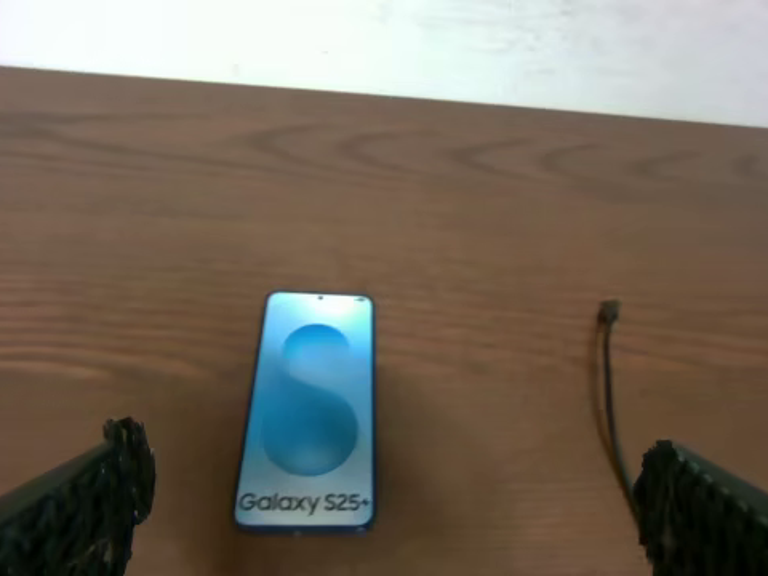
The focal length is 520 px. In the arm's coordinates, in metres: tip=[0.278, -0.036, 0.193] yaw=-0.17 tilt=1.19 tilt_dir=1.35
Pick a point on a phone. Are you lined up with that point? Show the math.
Phone: pixel (309, 407)
Spot straight below the gripper: below the image
Offset right in the image ≈ -0.022 m
Offset up in the image ≈ 0.113 m
Image right, in the arm's axes = (cos(yaw), sin(yaw)) = (cos(-0.17), sin(-0.17)) = (0.986, -0.169)
Image up, in the arm's axes = (-sin(yaw), cos(yaw)) = (0.169, 0.986)
Move = offset right × image right + offset up × image up = -0.022 × (0.986, -0.169) + 0.113 × (0.169, 0.986) = (-0.003, 0.115) m
Target = tip + move = (0.278, -0.036) + (-0.003, 0.115) = (0.275, 0.079) m
Distance to move = √((-0.003)² + 0.115²) = 0.115 m
Lined up (within 0.02 m)? 0.115 ≥ 0.02, so no
